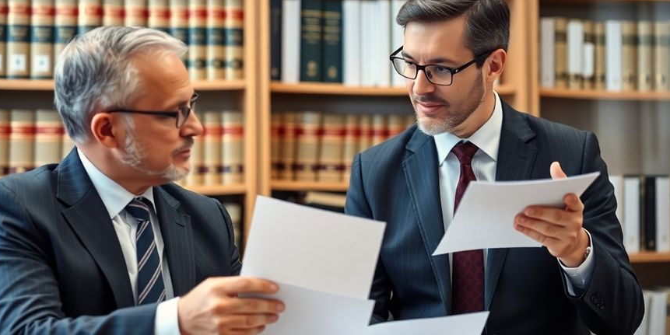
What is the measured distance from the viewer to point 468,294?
71.6 inches

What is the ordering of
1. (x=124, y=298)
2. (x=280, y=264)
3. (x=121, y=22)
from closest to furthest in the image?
1. (x=280, y=264)
2. (x=124, y=298)
3. (x=121, y=22)

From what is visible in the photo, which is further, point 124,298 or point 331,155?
point 331,155

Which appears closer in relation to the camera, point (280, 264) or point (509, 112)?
point (280, 264)

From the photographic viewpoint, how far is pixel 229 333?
46.0 inches

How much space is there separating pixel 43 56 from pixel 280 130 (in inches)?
35.8

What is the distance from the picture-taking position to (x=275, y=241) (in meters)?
1.13

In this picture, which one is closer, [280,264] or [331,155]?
[280,264]

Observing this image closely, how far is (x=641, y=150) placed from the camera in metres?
3.54

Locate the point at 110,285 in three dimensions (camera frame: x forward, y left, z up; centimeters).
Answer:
(138, 39, -21)

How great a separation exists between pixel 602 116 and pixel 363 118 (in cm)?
112

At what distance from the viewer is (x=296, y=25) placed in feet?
9.89

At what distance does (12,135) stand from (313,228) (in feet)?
6.73

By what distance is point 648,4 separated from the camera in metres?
3.35

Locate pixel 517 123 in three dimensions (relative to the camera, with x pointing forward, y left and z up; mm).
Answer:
(1953, -443, 106)

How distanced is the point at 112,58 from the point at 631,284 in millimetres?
1192

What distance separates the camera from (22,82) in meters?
2.81

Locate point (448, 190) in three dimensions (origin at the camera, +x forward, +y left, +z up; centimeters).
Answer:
(192, -27, -6)

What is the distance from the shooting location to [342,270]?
3.80ft

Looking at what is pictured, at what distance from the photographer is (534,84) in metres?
3.12

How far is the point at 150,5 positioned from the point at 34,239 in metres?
1.75

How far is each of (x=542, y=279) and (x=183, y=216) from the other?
32.5 inches

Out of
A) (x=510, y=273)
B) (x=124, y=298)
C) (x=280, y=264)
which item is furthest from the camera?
(x=510, y=273)
